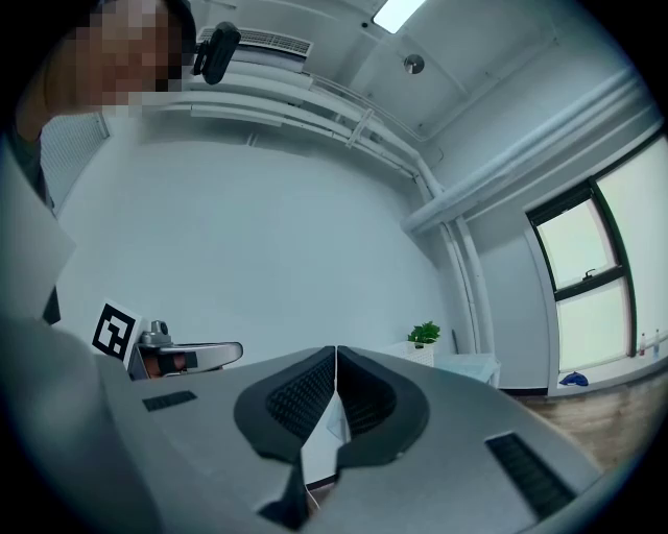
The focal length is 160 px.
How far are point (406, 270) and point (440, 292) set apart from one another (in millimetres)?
647

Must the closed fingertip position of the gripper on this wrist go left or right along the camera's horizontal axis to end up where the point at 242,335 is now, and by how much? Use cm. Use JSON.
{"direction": "left", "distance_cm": 48.8}

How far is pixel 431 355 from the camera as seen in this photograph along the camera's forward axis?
672mm

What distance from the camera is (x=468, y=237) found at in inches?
50.79

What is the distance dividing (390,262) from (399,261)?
0.403 ft

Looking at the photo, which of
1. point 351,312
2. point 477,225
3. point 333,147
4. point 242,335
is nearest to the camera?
point 242,335

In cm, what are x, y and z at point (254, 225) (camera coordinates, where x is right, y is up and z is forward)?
(-53.1, 26.3, 93.6)

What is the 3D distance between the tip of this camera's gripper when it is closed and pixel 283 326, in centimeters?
83.5

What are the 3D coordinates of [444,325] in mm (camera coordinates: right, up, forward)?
(1218, -673, 1518)

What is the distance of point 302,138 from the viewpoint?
56.58 inches

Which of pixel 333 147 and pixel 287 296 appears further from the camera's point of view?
pixel 333 147

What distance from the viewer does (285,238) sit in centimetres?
100.9

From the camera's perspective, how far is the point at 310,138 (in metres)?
1.49

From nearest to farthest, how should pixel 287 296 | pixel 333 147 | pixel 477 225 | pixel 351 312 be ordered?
pixel 287 296, pixel 351 312, pixel 477 225, pixel 333 147

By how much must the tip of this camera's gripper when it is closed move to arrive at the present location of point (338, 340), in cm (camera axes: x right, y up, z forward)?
(2.3, -42.0, 84.3)

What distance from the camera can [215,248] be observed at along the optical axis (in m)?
0.79

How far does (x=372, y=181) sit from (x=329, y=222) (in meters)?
0.95

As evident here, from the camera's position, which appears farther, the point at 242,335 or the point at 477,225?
the point at 477,225

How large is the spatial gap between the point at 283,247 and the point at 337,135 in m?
1.20

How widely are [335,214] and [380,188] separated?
0.87 m

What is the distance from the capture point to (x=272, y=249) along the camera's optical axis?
948mm

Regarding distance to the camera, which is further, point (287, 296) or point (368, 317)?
point (368, 317)

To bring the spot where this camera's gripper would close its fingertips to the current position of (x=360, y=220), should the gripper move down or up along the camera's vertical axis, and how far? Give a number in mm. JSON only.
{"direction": "up", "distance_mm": 471}

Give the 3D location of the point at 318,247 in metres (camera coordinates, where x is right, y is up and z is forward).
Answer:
(-0.123, 0.133, 1.103)

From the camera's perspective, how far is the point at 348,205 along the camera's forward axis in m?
1.38

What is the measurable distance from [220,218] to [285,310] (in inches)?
27.97

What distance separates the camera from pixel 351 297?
1.09 metres
